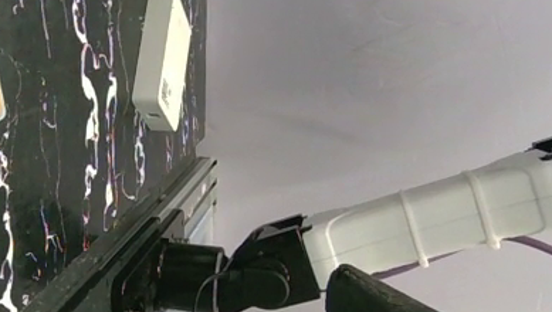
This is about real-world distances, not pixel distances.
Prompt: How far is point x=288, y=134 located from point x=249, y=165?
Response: about 67 mm

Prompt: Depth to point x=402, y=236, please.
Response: about 503 mm

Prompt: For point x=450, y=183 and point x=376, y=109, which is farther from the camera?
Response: point x=376, y=109

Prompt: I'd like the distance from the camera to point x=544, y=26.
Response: about 746 mm

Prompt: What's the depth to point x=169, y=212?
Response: about 614 mm

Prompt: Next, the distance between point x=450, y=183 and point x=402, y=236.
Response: about 53 mm

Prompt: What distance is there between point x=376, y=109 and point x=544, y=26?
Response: about 192 mm

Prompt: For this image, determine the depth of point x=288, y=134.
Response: about 805 mm

